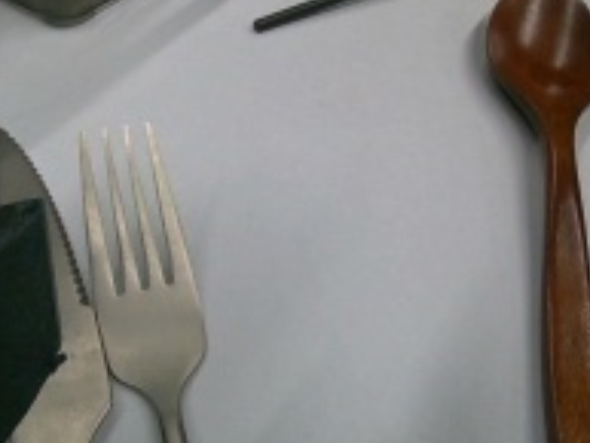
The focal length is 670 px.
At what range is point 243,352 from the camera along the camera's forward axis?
6.26 inches

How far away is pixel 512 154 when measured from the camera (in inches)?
8.17

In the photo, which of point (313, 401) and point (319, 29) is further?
point (319, 29)

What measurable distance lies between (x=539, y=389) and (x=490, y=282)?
0.031m

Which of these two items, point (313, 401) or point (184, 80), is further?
point (184, 80)

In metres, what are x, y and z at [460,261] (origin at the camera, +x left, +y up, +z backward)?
(-0.045, -0.011, -0.180)

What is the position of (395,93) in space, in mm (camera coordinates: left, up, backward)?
(-34, 44, -222)

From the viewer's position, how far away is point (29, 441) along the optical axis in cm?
14.0

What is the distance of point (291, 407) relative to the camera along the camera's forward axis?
15.1 cm

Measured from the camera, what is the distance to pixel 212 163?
0.643ft

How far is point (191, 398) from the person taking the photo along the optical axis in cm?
15.1

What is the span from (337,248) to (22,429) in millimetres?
86

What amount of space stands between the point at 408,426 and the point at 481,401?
0.062 ft

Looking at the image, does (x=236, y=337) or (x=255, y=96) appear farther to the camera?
(x=255, y=96)

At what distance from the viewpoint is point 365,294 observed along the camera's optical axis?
0.171 meters

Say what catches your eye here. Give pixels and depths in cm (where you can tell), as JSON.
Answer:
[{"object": "serrated knife", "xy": [56, 383]}, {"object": "fork", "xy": [145, 285], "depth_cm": 16.9}]

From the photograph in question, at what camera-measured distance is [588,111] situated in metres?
0.223

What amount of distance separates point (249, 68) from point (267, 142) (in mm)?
36
